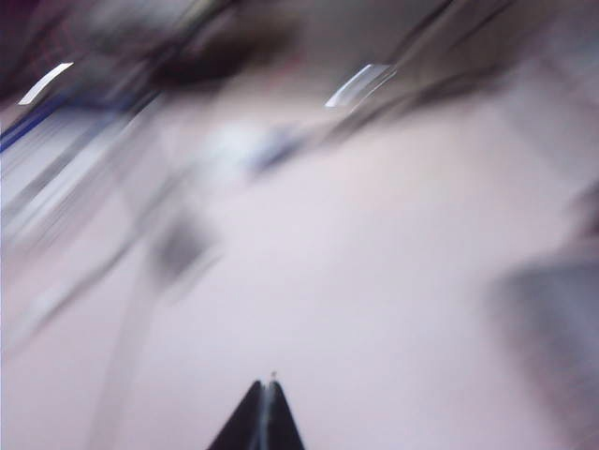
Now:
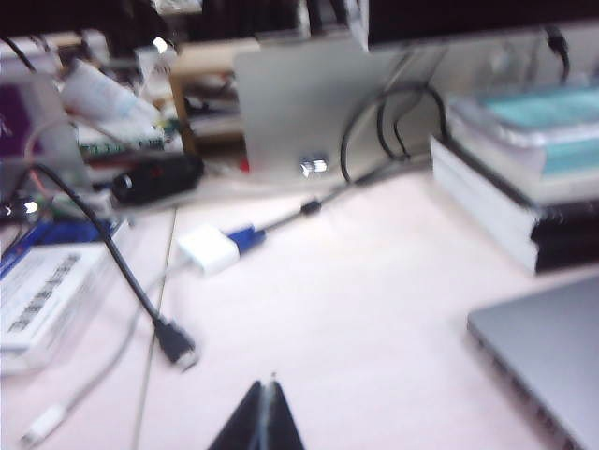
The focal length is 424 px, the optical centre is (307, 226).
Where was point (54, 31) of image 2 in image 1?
out of view
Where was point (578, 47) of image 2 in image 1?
out of view
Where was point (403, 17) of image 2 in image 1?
out of view
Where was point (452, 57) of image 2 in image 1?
out of view
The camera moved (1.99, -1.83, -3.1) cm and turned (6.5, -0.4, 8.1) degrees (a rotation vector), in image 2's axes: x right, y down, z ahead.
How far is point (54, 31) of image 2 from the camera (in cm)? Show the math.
In image 1: out of view, so can't triangulate
Depth ≈ 54.2 cm
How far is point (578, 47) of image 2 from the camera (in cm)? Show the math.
In image 1: out of view, so can't triangulate
Depth ≈ 48.4 cm
